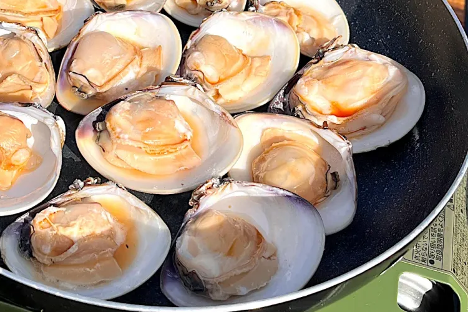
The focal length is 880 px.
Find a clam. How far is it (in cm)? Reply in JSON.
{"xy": [88, 241], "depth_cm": 37.0}
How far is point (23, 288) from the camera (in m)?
0.322
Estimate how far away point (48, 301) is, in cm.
32.2
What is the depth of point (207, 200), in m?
0.380
